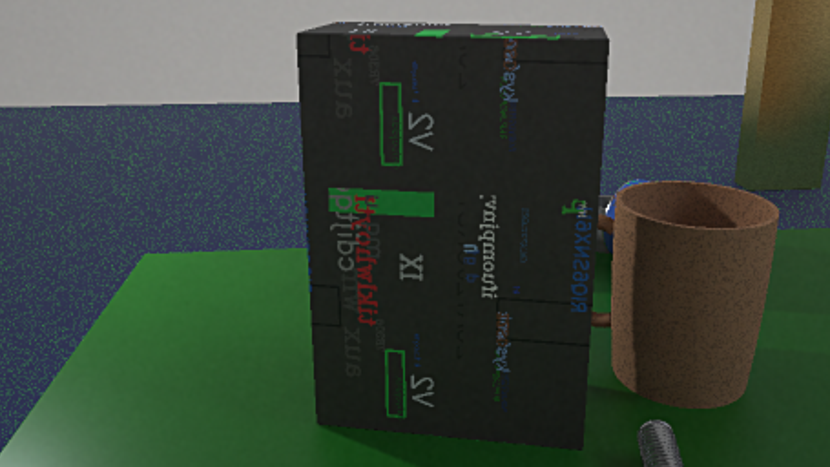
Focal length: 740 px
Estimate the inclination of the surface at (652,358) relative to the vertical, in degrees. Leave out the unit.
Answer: 4
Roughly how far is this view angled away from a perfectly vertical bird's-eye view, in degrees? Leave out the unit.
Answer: 69
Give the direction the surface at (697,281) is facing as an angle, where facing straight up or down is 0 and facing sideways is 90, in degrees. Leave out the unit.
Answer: 89
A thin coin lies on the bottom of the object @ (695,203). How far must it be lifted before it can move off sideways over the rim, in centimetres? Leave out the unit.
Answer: 11.0
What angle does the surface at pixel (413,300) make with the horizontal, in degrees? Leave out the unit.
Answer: 90
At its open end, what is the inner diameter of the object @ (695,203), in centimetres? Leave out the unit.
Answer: 8.9
